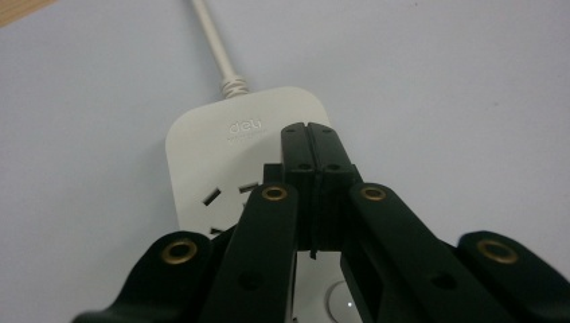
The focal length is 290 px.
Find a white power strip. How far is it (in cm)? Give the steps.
Location: (222, 144)
Opposite edges: (175, 203), (288, 86)
Apparent span = √((288 - 175)² + (203 - 86)²) = 163 px
Actual span ≈ 6.5 cm
Depth = focal length × actual span / apparent span = 290 × 6.5 / 163 = 11.6 cm
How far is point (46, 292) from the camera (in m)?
0.124
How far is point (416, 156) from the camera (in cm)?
15.2
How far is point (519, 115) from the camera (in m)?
0.161
